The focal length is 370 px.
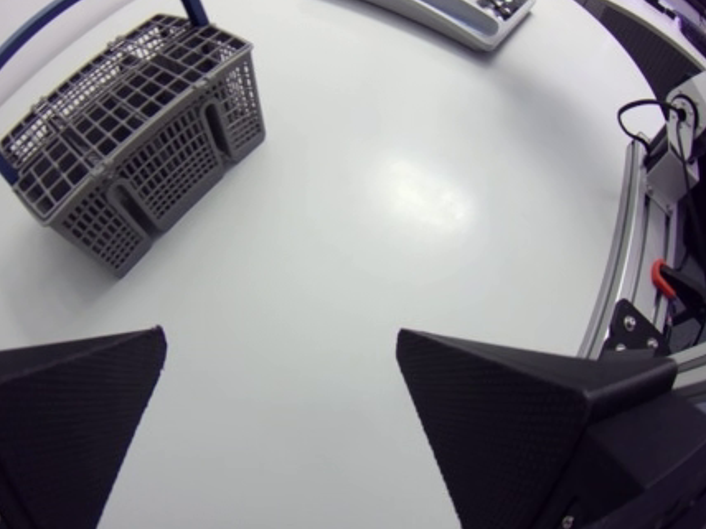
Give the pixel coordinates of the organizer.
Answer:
(431, 0)

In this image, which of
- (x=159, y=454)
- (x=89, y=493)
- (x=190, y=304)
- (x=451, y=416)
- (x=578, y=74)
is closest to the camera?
(x=89, y=493)

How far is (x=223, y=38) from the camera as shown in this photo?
0.878 feet

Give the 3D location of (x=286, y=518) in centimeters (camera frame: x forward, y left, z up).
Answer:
(23.9, 4.1, -19.8)

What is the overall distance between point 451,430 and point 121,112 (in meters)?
0.296

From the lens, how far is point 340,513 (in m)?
0.245

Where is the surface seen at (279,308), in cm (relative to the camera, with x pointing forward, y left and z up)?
(30.2, 6.0, -3.7)

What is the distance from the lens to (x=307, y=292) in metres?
0.310

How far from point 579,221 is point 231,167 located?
0.380m

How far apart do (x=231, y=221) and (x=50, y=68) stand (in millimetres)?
506

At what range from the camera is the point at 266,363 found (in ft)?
0.934

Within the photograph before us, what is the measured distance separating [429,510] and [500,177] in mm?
322

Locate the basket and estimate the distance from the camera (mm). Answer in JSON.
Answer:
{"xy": [136, 140], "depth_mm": 219}

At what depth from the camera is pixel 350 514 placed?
245 mm

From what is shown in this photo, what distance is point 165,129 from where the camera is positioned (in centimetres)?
24.1

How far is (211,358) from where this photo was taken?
0.281 meters

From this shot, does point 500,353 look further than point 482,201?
No

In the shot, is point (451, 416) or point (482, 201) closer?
point (451, 416)

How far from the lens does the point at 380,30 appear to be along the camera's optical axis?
0.459 metres
